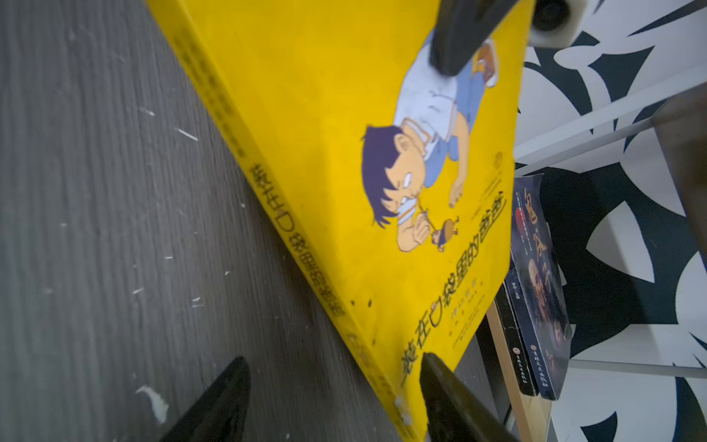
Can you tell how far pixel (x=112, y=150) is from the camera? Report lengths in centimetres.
Maybe 11 cm.
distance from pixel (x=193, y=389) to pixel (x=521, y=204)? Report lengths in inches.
14 in or so.
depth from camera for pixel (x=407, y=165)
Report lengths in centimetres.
Pixel (x=407, y=165) sits about 10 cm away.
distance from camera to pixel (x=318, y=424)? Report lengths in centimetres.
I'd say 14 cm.
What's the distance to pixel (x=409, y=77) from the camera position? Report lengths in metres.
The depth is 0.09 m.
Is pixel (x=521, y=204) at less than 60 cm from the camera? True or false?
true
